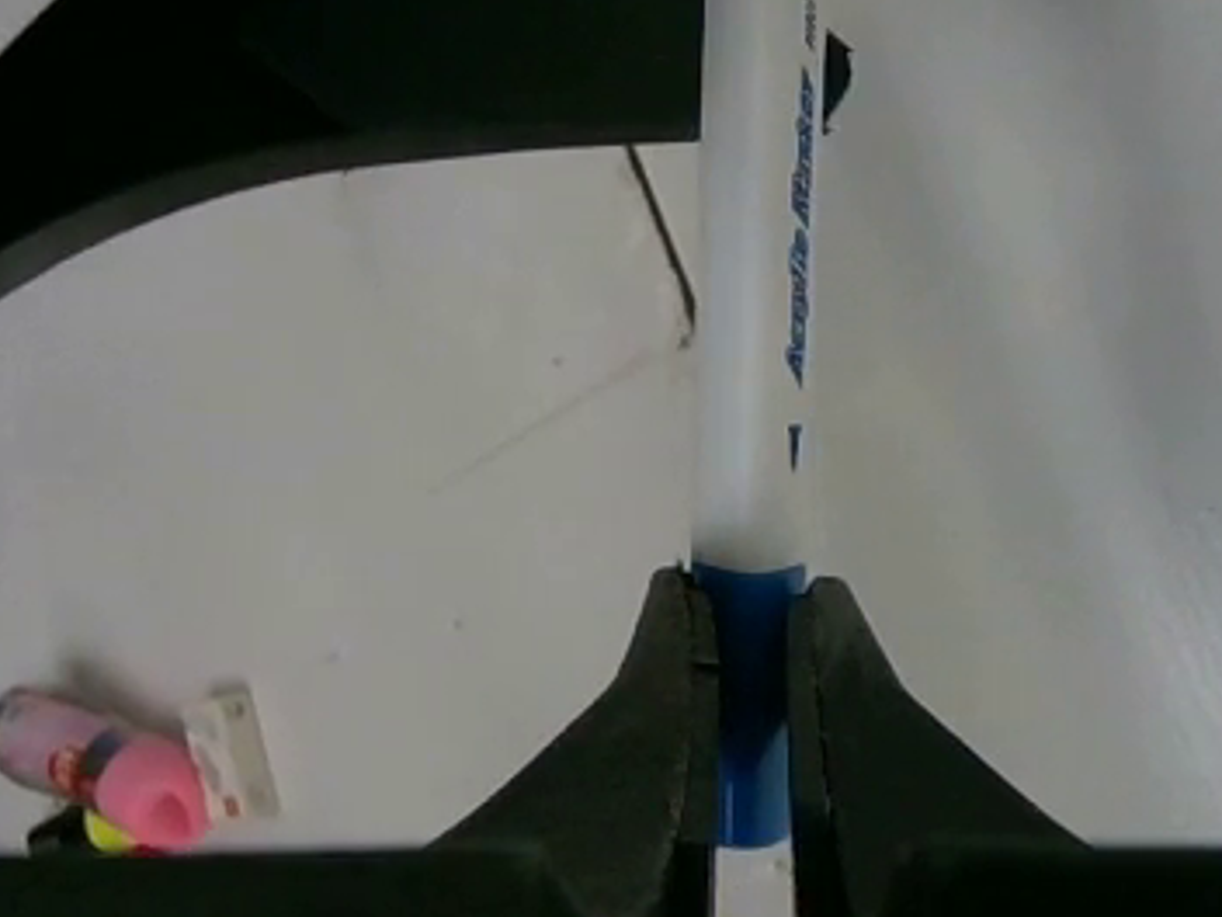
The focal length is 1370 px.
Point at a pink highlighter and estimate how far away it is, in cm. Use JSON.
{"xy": [53, 748], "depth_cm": 63.8}
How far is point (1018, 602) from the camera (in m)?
0.37
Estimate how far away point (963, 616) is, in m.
0.38
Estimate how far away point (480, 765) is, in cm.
50.5
